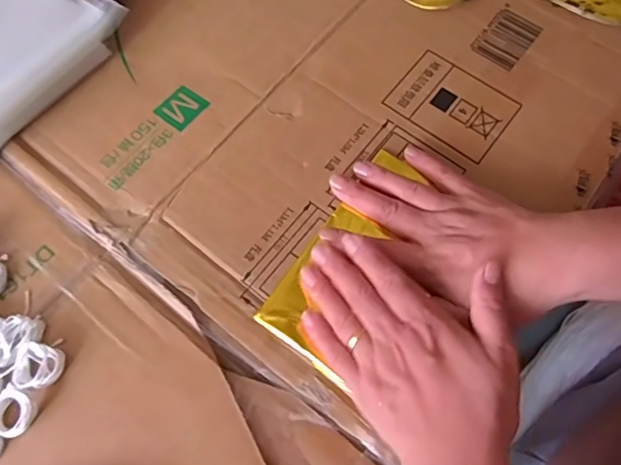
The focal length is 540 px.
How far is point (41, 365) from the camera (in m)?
0.333
